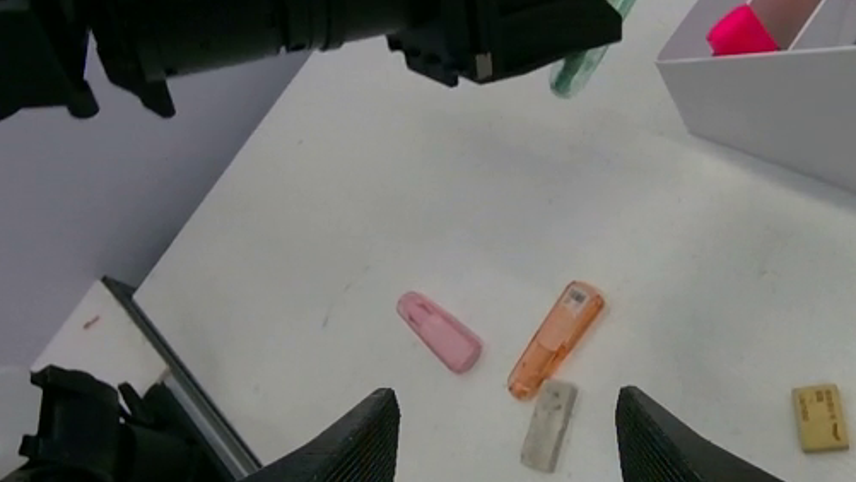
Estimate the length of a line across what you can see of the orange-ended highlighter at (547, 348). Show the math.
Real size ≈ 8.5 cm
Endpoints: (513, 395), (592, 288)
Size in pixels = sqrt((592 - 513)^2 + (395 - 288)^2) = 133 px
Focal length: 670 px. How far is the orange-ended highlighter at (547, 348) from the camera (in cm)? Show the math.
Depth = focal length * real size / size in pixels = 670 * 8.5 / 133 = 42.8 cm
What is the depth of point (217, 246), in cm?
65.8
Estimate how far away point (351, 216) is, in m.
0.583
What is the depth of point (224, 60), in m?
0.235
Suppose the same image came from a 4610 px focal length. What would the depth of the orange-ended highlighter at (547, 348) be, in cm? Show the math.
Depth = focal length * real size / size in pixels = 4610 * 8.5 / 133 = 294.6 cm
